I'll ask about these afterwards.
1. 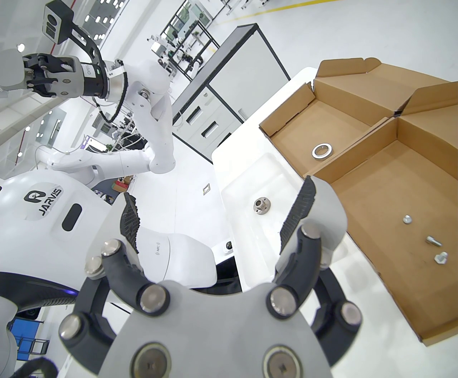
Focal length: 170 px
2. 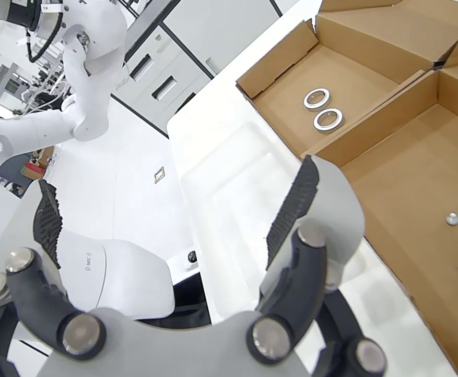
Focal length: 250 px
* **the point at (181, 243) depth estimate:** 1697 millimeters
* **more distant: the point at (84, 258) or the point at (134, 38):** the point at (134, 38)
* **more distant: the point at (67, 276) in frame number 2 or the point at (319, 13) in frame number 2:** the point at (319, 13) in frame number 2
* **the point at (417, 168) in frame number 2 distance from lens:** 393 millimeters
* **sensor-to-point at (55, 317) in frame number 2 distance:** 56 millimeters
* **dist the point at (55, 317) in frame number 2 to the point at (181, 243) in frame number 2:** 1705 millimeters
